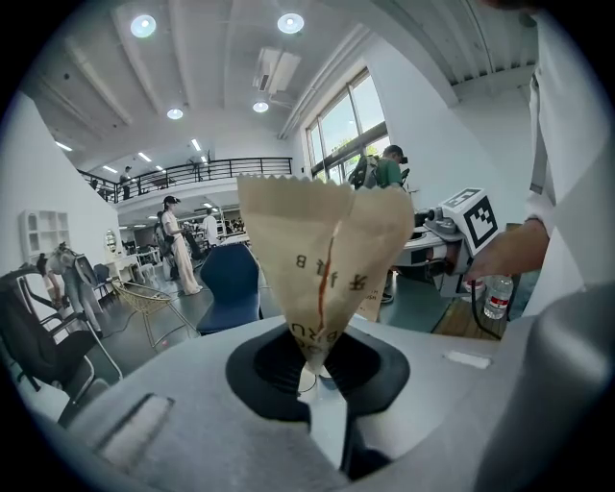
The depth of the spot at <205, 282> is 92.8 centimeters.
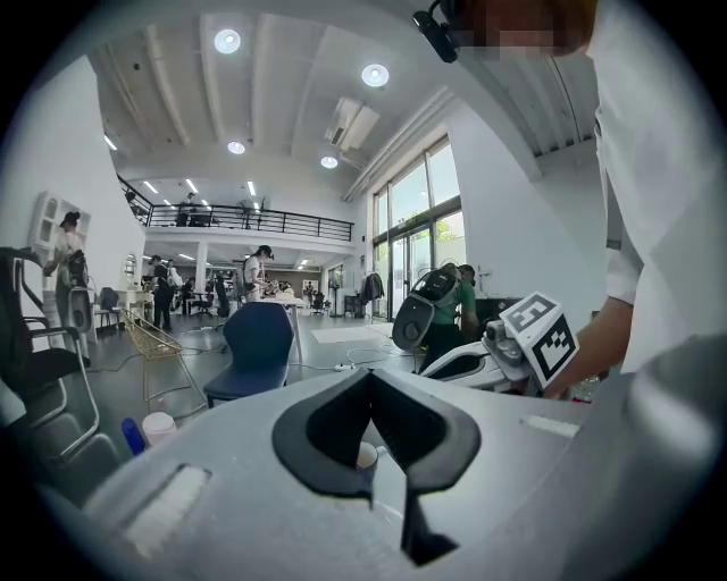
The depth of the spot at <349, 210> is 610.1 centimeters.
